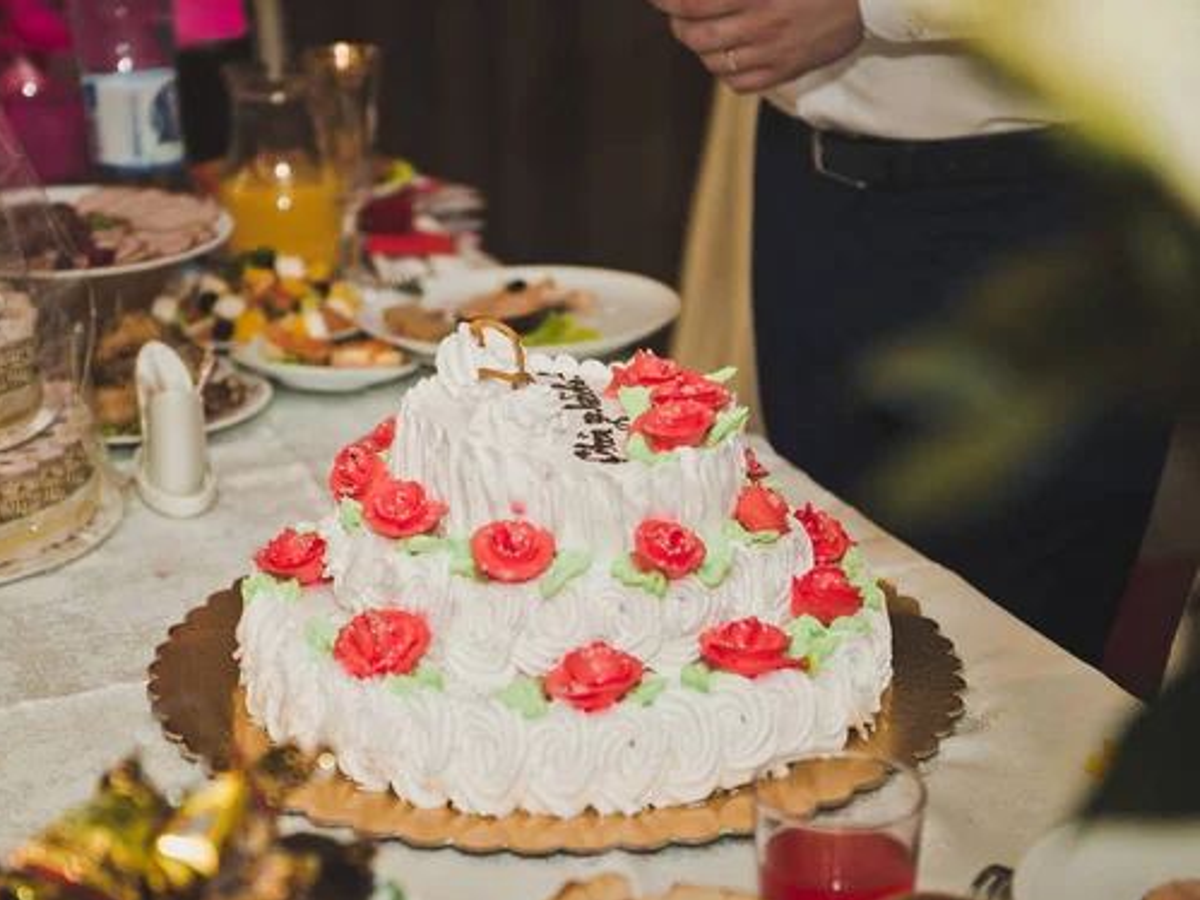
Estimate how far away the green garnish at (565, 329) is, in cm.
256.1
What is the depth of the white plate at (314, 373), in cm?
246.1
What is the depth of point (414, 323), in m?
2.562
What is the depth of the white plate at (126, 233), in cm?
245.3
